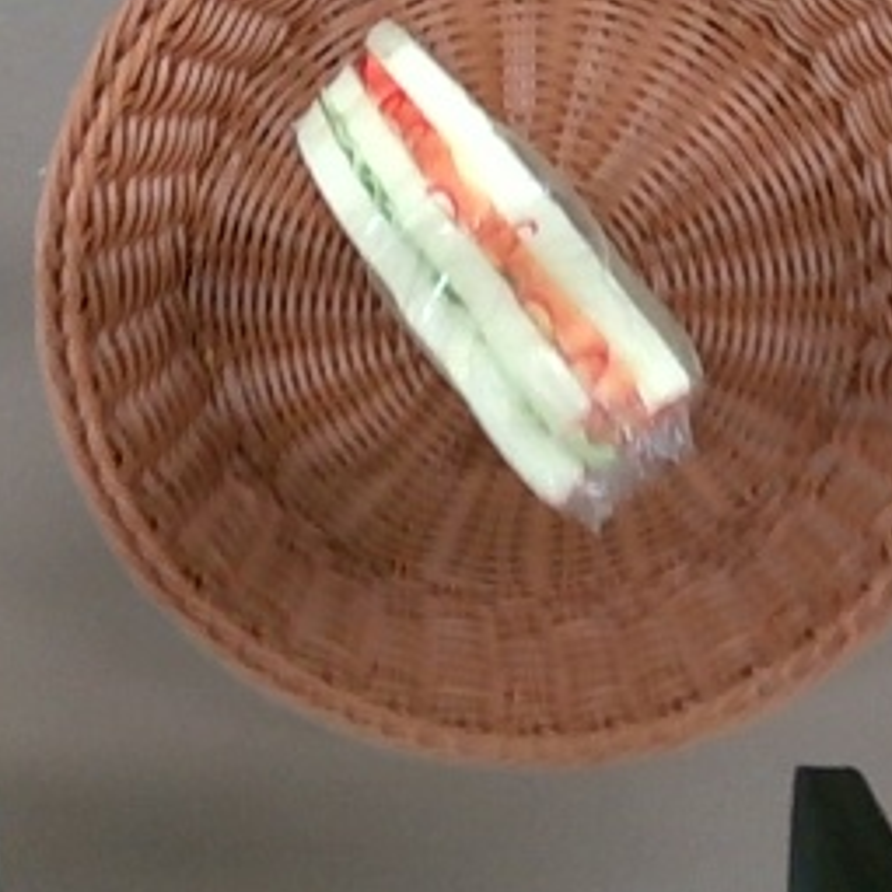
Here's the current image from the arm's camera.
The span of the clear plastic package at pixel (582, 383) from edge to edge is 55 mm.
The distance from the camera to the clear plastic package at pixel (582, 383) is 330 mm.
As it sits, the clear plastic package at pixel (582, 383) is 132 mm tall.
